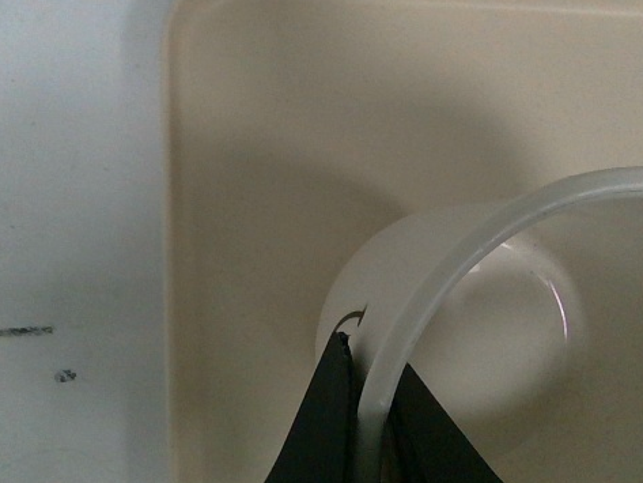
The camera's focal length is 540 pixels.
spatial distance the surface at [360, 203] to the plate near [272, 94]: 5.0 cm.
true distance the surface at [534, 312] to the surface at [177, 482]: 11.7 cm.
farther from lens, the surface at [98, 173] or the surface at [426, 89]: The surface at [426, 89].
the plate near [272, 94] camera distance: 19.0 cm.
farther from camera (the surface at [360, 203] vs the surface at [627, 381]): The surface at [360, 203].
